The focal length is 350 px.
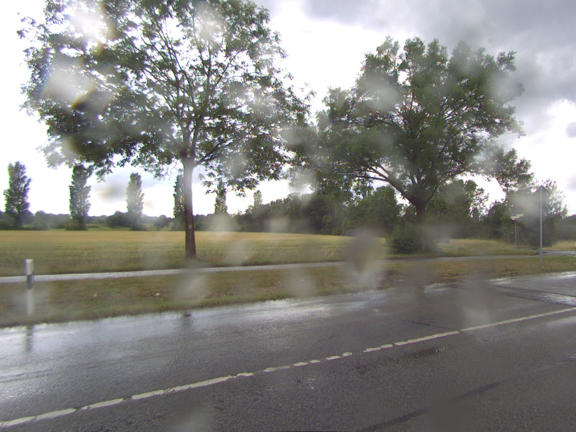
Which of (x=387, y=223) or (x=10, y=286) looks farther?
(x=387, y=223)

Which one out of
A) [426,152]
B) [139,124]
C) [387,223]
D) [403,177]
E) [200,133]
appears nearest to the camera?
[139,124]

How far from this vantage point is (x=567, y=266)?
42.5ft

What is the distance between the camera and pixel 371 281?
388 inches

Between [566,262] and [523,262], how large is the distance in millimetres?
1580

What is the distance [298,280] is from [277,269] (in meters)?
2.14

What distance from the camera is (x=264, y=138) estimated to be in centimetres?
1472

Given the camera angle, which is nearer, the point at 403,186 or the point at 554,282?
the point at 554,282

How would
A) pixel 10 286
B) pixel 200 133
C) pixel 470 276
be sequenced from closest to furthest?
1. pixel 10 286
2. pixel 470 276
3. pixel 200 133

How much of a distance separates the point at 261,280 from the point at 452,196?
21884 millimetres

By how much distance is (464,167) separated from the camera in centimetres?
2109

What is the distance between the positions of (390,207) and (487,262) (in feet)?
207

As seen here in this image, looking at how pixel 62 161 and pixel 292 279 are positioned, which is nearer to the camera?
pixel 292 279

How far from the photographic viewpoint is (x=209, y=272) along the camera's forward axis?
1136cm

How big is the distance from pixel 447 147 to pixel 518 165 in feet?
13.9

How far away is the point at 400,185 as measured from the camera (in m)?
21.2

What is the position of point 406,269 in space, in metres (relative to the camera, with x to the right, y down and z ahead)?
(4.27, 1.86, 12.47)

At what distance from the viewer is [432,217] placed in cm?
6867

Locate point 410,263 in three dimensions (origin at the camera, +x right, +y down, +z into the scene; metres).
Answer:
(4.95, 1.86, 14.01)

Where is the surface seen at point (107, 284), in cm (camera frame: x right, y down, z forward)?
(-465, 171, 952)

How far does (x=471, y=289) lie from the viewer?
318 inches

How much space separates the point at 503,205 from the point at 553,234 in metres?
10.3

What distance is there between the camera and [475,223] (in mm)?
68890
